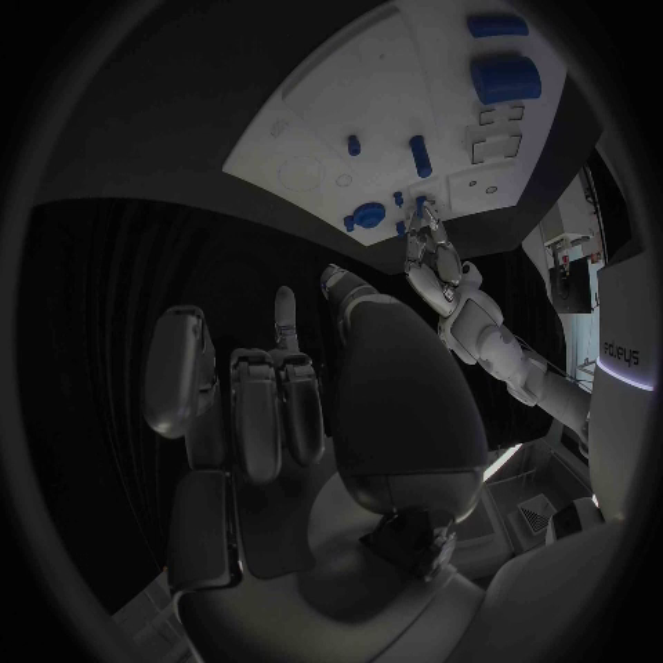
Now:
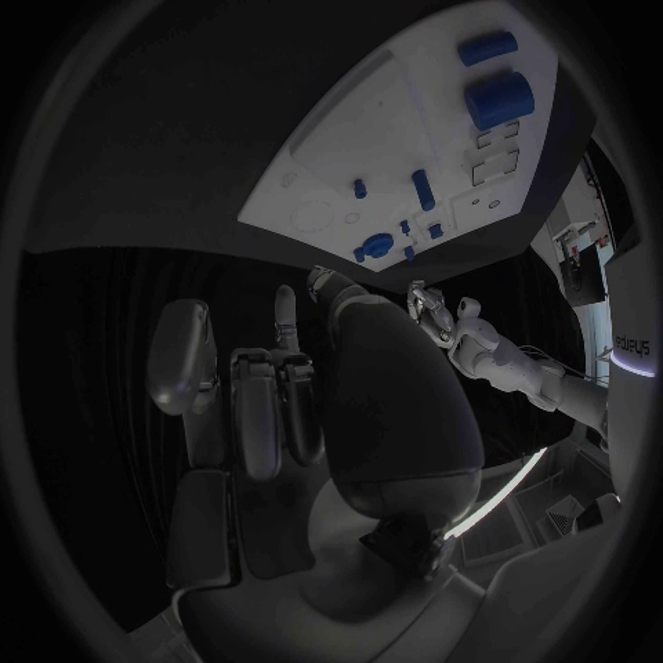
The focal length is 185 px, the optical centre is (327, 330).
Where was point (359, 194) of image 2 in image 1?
[353, 150]
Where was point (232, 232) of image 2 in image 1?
[216, 184]
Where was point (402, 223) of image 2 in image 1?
[396, 193]
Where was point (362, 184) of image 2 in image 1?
[357, 140]
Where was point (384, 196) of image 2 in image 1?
[379, 160]
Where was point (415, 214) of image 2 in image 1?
[409, 186]
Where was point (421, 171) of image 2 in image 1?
[420, 138]
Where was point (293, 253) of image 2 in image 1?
[280, 214]
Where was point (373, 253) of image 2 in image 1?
[363, 223]
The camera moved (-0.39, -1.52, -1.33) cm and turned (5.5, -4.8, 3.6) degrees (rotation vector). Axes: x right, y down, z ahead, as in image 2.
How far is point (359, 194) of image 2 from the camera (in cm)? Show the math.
Same point in image 1: (353, 150)
Lens distortion: too large to triangulate
Estimated depth ≈ 17.8 cm
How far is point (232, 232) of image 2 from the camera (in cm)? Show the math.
Same point in image 1: (216, 184)
Lens distortion: too large to triangulate
Estimated depth ≈ 23.7 cm
